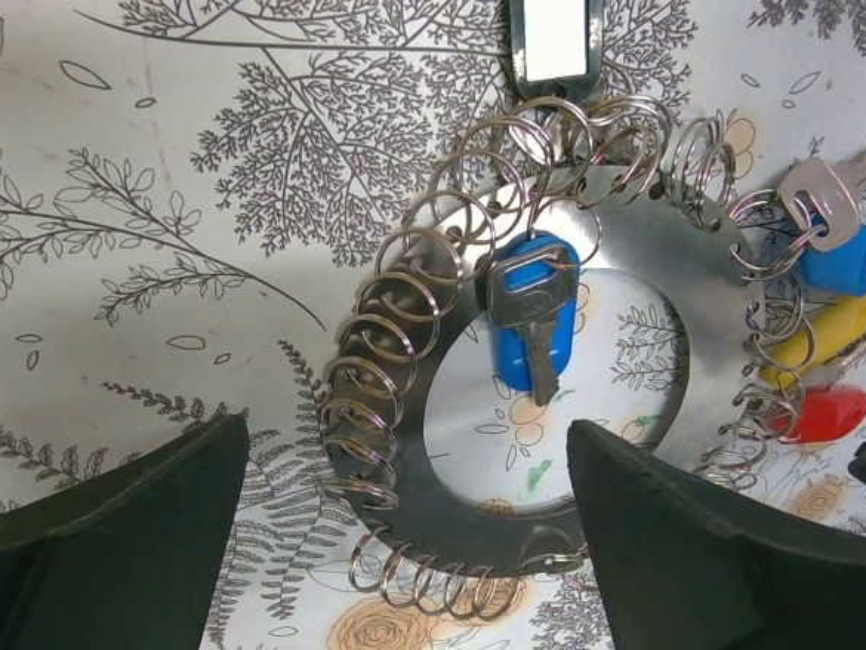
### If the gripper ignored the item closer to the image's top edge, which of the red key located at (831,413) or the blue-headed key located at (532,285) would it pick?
the red key

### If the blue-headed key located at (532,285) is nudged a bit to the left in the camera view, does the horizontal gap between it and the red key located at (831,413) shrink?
no

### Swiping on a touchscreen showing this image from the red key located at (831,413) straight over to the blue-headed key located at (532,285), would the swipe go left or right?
left

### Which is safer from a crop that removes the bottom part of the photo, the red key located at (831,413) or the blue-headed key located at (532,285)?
the blue-headed key

